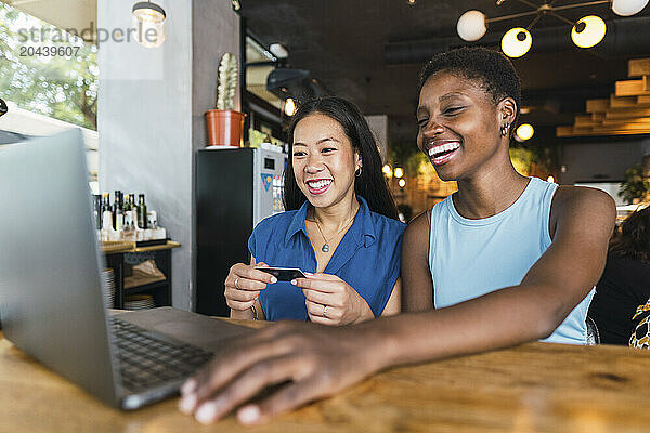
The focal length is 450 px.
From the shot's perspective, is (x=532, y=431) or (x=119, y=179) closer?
(x=532, y=431)

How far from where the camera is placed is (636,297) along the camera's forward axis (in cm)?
204

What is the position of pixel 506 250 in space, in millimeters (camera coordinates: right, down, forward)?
(482, 91, 1188)

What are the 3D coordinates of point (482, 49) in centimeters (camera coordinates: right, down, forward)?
(48, -51, 135)

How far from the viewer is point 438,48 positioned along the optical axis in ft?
19.6

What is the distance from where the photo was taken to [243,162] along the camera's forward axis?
3553mm

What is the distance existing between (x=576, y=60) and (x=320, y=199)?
7.04m

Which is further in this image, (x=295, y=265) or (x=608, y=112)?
(x=608, y=112)

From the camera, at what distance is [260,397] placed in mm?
506

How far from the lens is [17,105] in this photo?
4.26m

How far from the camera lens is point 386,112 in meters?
10.3

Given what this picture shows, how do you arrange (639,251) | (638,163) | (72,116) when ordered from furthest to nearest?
(638,163), (72,116), (639,251)

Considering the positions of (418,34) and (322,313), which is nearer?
(322,313)

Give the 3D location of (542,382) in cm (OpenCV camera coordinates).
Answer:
(27, 21, 56)

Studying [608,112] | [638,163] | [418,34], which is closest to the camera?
[418,34]

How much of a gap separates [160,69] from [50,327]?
364 cm

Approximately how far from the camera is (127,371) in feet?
1.84

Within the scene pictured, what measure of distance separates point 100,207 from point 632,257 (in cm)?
336

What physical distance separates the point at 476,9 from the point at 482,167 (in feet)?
16.4

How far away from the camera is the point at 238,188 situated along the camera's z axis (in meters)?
3.57

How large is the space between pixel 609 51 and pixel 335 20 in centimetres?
326

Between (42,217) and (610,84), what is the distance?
9.59 meters

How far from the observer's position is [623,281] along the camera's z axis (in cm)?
210
